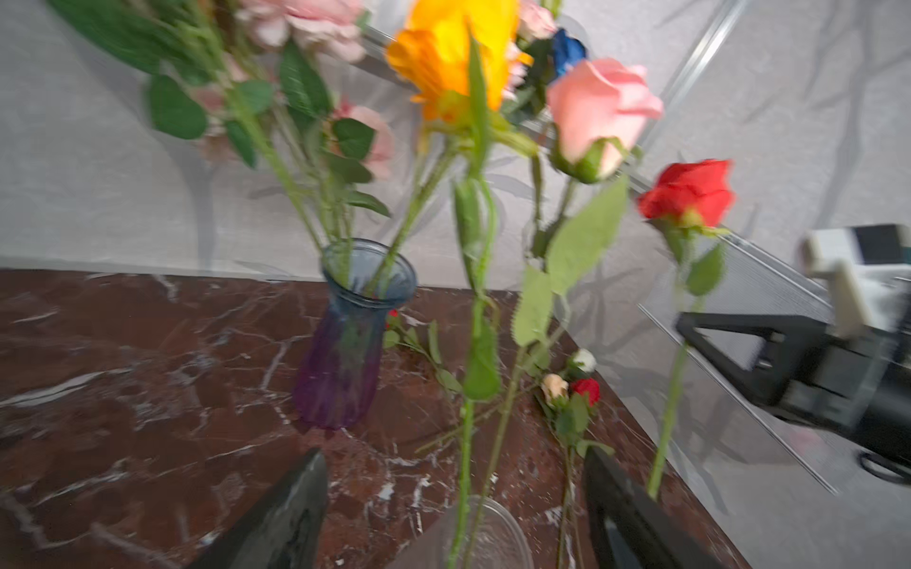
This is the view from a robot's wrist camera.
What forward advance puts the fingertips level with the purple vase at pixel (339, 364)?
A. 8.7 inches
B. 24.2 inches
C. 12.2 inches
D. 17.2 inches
A
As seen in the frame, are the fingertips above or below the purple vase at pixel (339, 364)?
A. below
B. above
A
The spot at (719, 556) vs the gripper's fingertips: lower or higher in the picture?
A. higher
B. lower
B
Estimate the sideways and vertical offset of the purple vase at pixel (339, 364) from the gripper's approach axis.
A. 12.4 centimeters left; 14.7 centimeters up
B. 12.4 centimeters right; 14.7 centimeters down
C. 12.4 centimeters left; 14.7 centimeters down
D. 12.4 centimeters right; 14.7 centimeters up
C
